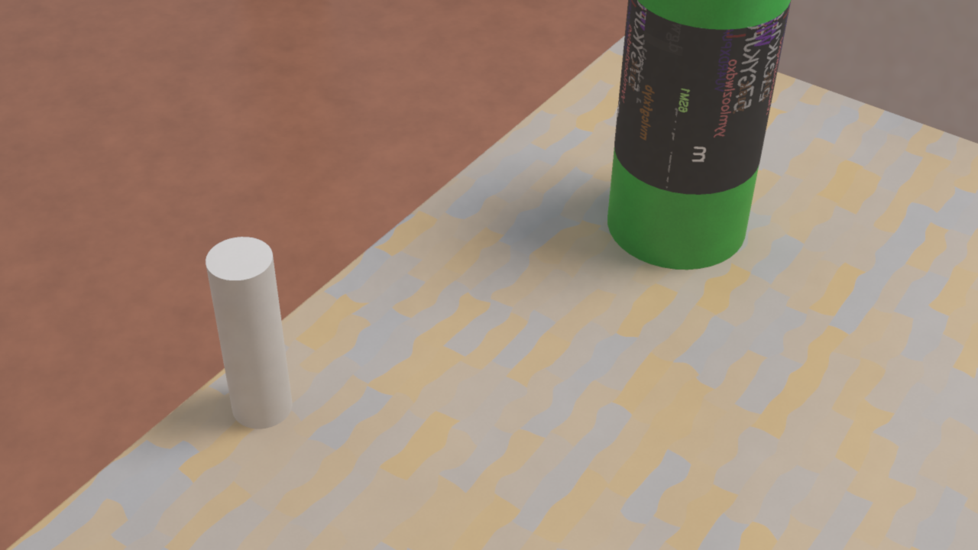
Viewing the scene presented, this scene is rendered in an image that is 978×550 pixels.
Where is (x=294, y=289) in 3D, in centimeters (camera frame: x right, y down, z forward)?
(-27.5, 2.0, 181.0)

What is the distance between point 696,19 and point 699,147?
5.6 cm

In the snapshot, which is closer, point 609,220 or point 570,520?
point 570,520

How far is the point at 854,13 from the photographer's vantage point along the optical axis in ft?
2.398

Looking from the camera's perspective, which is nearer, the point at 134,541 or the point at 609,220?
the point at 134,541

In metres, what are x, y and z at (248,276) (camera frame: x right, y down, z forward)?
(-0.079, 0.001, 0.418)

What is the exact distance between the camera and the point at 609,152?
59.5cm

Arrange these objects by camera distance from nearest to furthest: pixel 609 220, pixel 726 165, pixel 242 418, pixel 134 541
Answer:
pixel 134 541
pixel 242 418
pixel 726 165
pixel 609 220

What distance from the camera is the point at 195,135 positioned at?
208.1 centimetres

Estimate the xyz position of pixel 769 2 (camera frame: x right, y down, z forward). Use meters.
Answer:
(0.100, -0.097, 0.456)

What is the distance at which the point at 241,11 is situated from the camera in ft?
7.790

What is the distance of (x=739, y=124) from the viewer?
1.602ft

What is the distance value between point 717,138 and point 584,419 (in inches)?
4.68

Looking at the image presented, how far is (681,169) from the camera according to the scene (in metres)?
0.500

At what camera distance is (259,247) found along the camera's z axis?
1.410 feet

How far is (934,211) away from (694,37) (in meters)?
0.171

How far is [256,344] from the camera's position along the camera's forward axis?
0.438 meters

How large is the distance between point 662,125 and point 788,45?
31.1 centimetres

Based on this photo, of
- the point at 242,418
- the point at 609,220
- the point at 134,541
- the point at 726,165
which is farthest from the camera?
the point at 609,220

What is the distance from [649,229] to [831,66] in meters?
0.291

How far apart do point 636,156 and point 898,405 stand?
138 mm

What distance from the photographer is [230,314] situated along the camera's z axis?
0.428 metres
